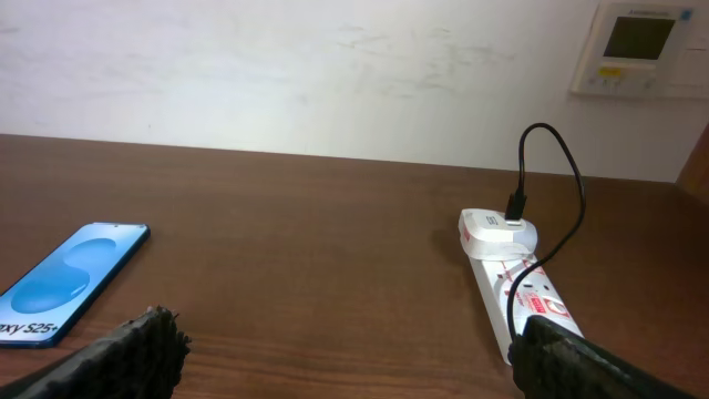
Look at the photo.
Measured at the fingertips, my distance to the phone near (48, 299) is 0.331m.
Measured at the fingertips, my distance to the white adapter near (499, 242) is 0.289m.
